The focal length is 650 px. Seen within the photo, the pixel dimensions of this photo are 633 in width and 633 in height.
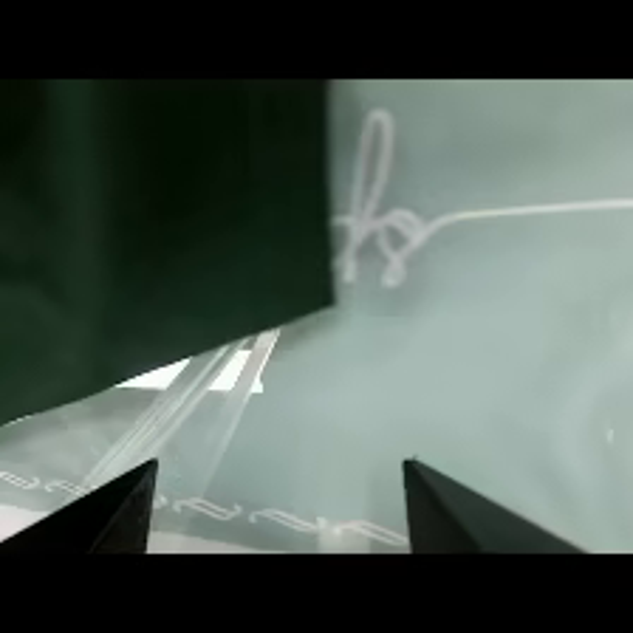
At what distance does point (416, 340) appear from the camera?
0.661ft

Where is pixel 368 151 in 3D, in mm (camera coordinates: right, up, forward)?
(25, 54, 173)

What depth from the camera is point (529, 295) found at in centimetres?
18.0

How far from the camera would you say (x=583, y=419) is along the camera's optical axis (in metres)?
0.196

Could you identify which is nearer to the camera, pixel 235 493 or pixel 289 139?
pixel 289 139

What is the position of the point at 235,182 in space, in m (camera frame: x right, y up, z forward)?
(-0.011, 0.050, 0.191)

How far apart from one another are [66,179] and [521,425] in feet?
0.546

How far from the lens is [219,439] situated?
0.261 meters

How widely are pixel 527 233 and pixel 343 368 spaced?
0.243 feet

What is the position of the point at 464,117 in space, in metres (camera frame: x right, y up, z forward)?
(0.047, 0.058, 0.160)

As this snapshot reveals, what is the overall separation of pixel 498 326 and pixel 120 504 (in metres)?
0.116

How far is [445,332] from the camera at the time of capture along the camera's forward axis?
0.196 meters

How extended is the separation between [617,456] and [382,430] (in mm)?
72

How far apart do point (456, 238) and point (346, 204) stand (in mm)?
32

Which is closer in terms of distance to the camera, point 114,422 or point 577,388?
point 577,388

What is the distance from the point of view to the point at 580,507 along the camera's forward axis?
0.700 ft

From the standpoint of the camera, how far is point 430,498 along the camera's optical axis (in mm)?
170

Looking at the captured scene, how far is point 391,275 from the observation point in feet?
0.630

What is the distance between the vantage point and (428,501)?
0.172 metres

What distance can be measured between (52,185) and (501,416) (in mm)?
165
